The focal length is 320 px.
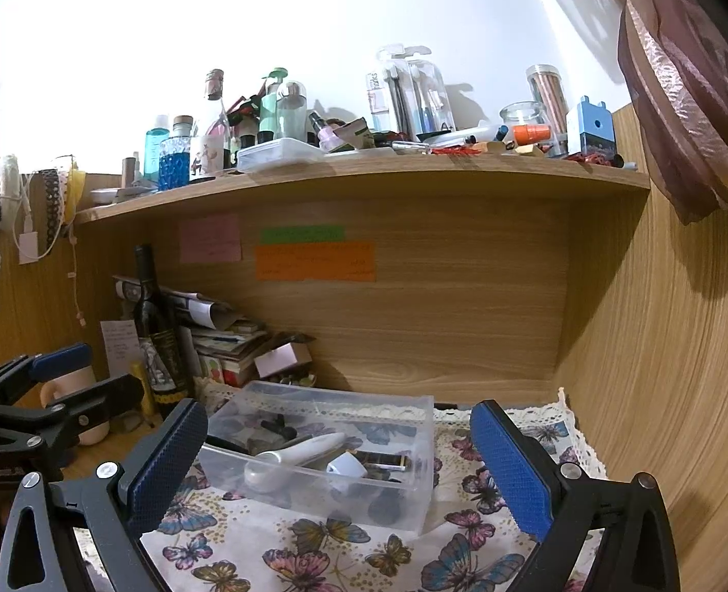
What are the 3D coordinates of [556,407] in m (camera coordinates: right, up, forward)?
(0.298, -0.162, 0.398)

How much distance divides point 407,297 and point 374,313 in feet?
0.195

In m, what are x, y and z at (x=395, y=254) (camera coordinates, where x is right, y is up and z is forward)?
(0.049, 0.064, 0.484)

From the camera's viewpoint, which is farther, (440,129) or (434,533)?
(440,129)

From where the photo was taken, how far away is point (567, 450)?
0.329 meters

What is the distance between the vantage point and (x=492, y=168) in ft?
0.777

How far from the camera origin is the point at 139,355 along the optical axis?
44.6 centimetres

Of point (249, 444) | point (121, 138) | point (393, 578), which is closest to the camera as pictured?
point (393, 578)

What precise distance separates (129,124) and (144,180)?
0.427 metres

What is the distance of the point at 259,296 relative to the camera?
0.542 meters

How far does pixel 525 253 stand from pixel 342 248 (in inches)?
11.41

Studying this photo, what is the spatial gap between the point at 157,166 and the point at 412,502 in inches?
22.58

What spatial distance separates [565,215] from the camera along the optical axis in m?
0.414

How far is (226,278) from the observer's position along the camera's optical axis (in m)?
0.547

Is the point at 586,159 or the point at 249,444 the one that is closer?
the point at 586,159

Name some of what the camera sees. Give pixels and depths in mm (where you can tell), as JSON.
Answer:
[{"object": "cluttered shelf", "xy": [346, 173], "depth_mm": 262}, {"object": "dark wine bottle", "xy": [156, 335], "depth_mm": 378}, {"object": "small white block", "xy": [346, 466], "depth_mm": 307}, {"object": "clear plastic box", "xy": [397, 401]}, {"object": "butterfly cloth", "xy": [304, 555], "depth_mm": 219}, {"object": "dark flat gadget", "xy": [381, 460], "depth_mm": 348}]

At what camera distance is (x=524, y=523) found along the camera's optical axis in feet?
0.203

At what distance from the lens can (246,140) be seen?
36.5 cm
